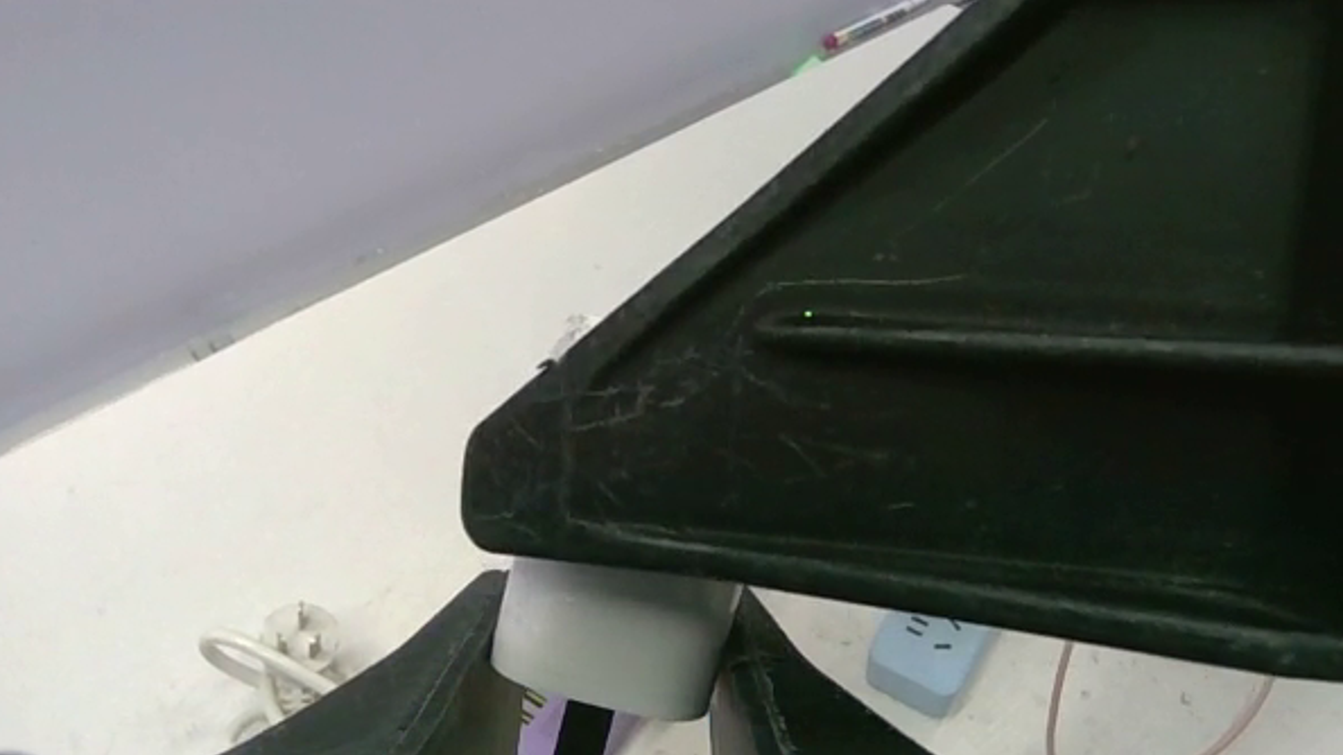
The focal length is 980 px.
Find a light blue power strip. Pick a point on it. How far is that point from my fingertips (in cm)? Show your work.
Where the fingertips would meet: pixel (618, 598), depth ≈ 14.9 cm
Light blue power strip: pixel (928, 649), depth ≈ 44.8 cm
Forward = object depth − fingertip depth = 44.8 − 14.9 = 29.9 cm
Right of the fingertips ≈ 13.1 cm
Down from the fingertips ≈ 5.8 cm
Total distance = √(forward² + right² + down²) = √(29.9² + 13.1² + 5.8²) = 33.2 cm
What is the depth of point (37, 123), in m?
0.52
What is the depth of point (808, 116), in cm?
76.2
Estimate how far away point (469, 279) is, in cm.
66.5
